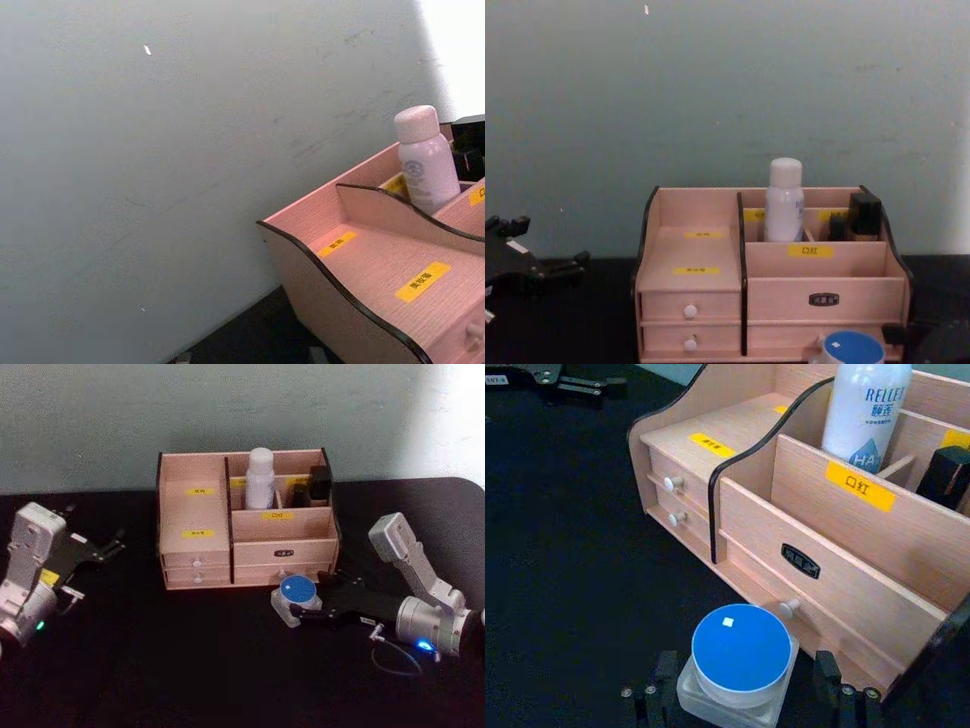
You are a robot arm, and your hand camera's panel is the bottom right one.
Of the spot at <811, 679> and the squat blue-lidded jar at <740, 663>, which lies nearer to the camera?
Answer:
The squat blue-lidded jar at <740, 663> is nearer.
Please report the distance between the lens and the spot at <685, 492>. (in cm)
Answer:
I'd estimate 29.6 cm.
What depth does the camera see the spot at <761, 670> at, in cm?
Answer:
17.1 cm, roughly.
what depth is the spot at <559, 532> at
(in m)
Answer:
Looks like 0.336 m.
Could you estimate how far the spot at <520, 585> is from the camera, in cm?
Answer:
The spot at <520, 585> sits about 28.6 cm away.
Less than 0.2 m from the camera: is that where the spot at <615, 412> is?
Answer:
No
